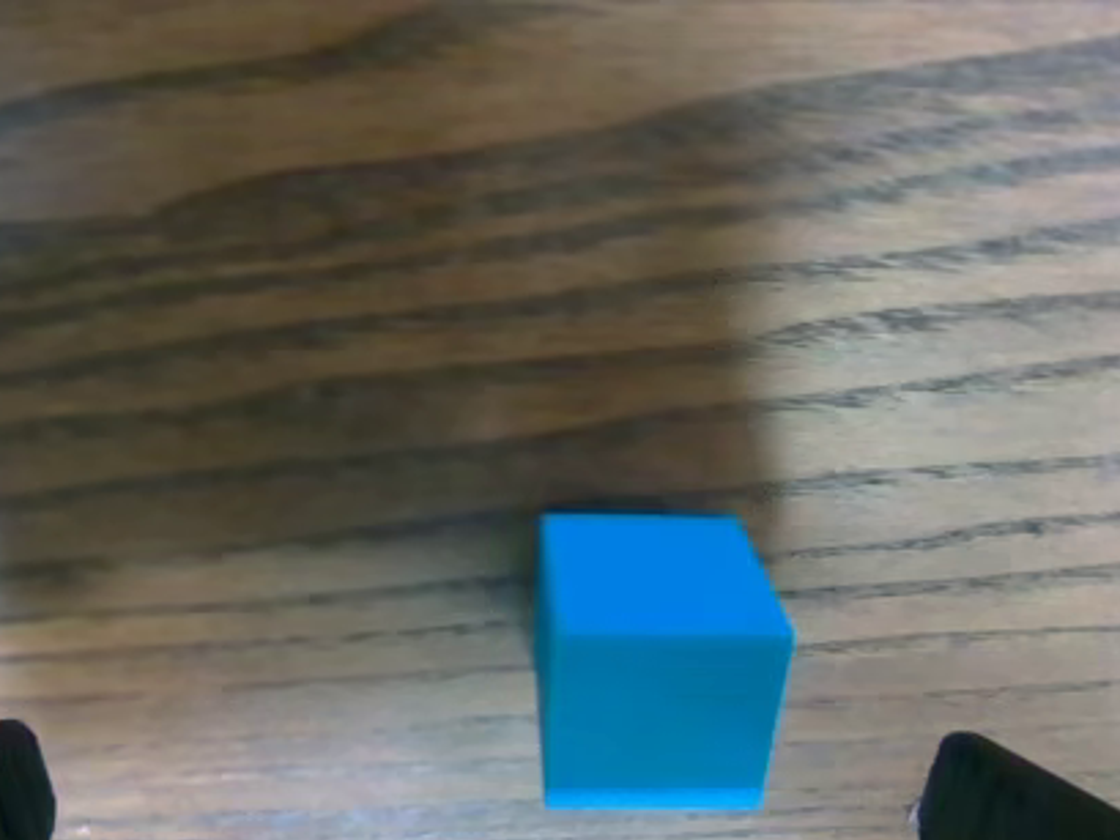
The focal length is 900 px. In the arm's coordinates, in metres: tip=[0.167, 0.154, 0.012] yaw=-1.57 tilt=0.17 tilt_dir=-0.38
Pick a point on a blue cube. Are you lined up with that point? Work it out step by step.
Blue cube: at (664, 644)
Going straight down, the gripper lands at: (490, 624)
Offset right in the image ≈ 0.018 m
Offset up in the image ≈ 0.015 m (as if seen from straight overhead; perspective puts the point's pixel below the landing spot)
Image right, in the arm's axes = (cos(yaw), sin(yaw)) = (cos(-1.57), sin(-1.57)) = (0.001, -1.000)
Image up, in the arm's axes = (-sin(yaw), cos(yaw)) = (1.000, 0.001)
Move = offset right × image right + offset up × image up = 0.018 × (0.001, -1.000) + 0.015 × (1.000, 0.001) = (0.015, -0.018) m
Goal = tip + move = (0.167, 0.154) + (0.015, -0.018) = (0.182, 0.136) m
Length of the move = √(0.015² + (-0.018)²) = 0.023 m
Lined up (within 0.02 m)? 0.023 ≥ 0.02, so no
